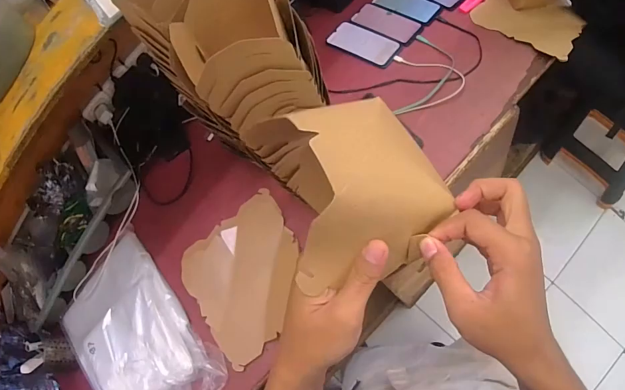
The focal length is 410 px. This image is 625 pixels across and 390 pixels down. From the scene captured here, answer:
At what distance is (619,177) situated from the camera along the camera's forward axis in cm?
108.7

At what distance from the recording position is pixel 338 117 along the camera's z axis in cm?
29.1

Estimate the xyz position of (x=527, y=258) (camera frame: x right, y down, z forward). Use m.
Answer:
(0.142, 0.039, 0.242)

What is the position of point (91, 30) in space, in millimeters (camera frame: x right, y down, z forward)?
(-329, -250, 504)

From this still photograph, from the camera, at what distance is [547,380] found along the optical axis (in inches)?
9.29

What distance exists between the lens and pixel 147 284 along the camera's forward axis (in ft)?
2.535

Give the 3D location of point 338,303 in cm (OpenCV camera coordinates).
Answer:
(1.7, 7.4, 27.2)

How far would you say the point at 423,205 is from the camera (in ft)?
0.937

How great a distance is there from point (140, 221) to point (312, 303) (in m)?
0.716

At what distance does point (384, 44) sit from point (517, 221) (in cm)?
67.5

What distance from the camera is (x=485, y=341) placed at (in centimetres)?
24.7

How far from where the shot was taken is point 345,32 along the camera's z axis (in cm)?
88.2

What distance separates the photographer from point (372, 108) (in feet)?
1.069

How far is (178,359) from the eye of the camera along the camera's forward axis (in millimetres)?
708

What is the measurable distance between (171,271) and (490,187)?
69.6cm
